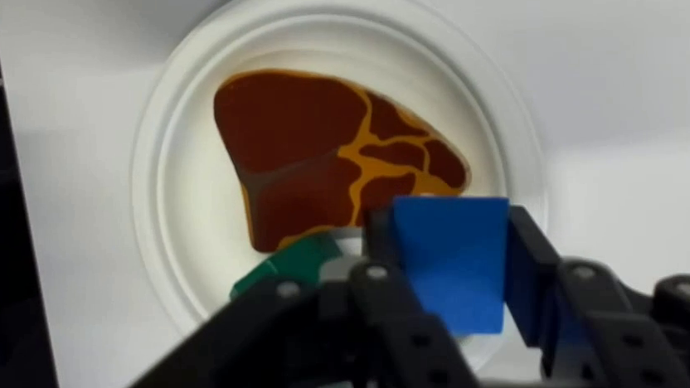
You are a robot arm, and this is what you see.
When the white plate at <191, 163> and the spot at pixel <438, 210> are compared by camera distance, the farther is the white plate at <191, 163>.
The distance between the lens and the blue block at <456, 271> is 156 mm.
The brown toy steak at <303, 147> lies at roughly 208 mm from the camera.
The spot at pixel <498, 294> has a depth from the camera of 157 mm.
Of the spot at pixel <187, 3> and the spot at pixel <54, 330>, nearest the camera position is the spot at pixel <187, 3>.
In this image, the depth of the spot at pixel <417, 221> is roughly 156 mm.
